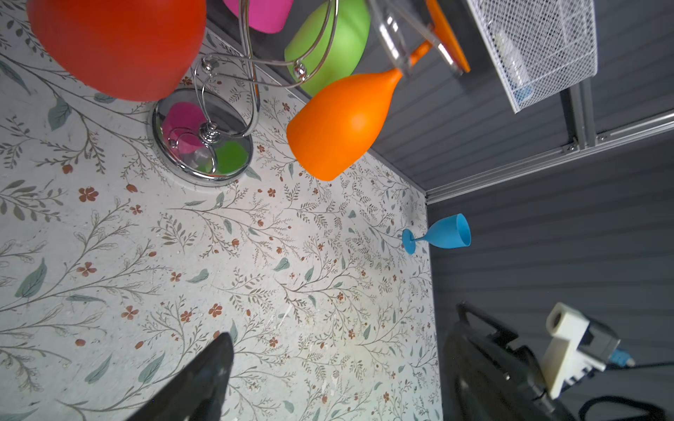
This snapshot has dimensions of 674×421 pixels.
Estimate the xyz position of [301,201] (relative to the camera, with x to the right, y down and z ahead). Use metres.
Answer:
(-0.074, -0.018, 0.484)

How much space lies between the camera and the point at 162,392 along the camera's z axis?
2.57 inches

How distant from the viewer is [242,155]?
396mm

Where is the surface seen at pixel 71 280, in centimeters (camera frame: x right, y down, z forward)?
(-27.9, 6.8, 24.8)

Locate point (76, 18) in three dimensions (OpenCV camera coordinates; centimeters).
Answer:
(-13.6, -9.4, 12.3)

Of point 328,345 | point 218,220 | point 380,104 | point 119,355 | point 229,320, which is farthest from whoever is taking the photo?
point 328,345

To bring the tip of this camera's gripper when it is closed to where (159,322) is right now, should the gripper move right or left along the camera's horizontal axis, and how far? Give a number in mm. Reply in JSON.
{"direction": "left", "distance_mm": 216}

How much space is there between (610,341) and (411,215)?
1.848 ft

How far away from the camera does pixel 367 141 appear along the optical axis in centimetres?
24.1

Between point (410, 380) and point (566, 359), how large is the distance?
423mm

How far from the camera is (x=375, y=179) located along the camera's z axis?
0.694 meters

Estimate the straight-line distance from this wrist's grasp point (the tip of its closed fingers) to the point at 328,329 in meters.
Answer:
0.398

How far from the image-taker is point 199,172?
34.4cm

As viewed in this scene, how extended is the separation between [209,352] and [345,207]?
498 mm

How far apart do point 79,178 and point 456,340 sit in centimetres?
39.3

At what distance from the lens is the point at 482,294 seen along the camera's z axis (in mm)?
733

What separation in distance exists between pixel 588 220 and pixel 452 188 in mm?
367

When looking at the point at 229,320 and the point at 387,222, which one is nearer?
the point at 229,320

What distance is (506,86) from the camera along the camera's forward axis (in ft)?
1.277

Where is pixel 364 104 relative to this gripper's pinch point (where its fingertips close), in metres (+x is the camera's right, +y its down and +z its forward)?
(0.027, -0.145, 0.128)

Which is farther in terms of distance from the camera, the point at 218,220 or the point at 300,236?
the point at 300,236

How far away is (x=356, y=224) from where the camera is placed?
588 mm

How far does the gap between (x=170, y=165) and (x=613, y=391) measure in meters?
0.938

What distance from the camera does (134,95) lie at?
0.565 ft

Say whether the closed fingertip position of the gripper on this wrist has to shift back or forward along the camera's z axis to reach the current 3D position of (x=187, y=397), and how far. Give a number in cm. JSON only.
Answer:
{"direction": "back", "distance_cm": 2.7}

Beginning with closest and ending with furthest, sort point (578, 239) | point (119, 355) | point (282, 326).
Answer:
point (119, 355)
point (282, 326)
point (578, 239)

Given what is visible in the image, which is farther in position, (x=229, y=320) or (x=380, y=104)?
(x=229, y=320)
